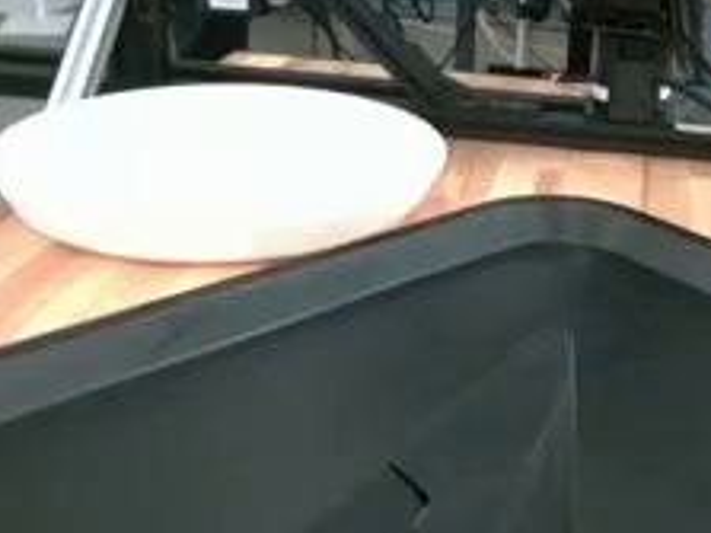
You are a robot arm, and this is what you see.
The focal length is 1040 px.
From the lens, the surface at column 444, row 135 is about 0.767m away.
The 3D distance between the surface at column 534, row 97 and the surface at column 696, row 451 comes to 0.446m.
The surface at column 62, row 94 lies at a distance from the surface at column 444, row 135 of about 0.258m.
